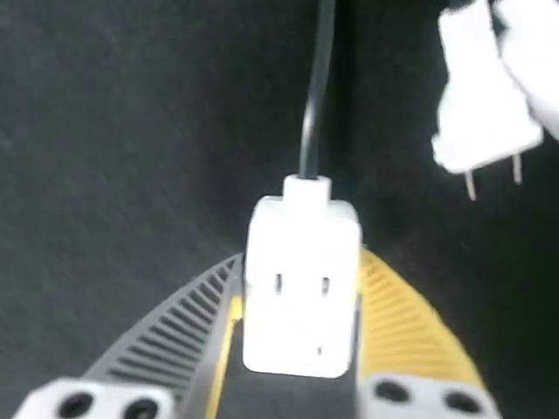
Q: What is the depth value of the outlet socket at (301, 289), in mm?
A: I'd say 103mm.
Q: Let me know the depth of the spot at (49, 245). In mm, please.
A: Looks like 133mm.
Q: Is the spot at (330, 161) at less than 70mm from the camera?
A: Nope.
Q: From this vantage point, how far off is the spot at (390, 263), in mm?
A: Around 131mm.
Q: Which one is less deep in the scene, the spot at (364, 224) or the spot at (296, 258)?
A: That would be the spot at (296, 258).
